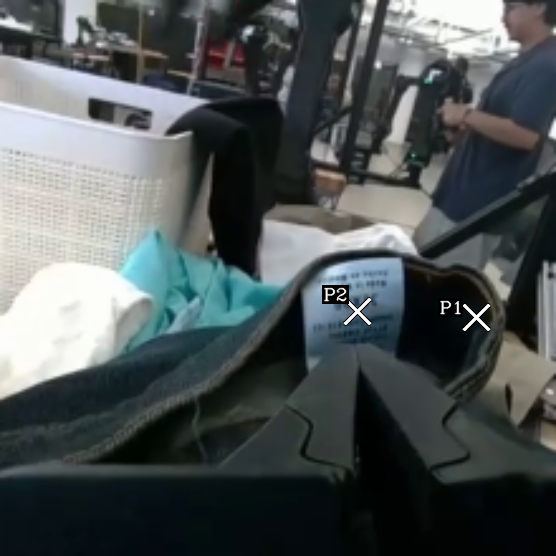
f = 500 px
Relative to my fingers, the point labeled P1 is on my right.
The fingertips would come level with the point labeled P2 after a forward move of 4.2 cm.
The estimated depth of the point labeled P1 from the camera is 16.0 cm.
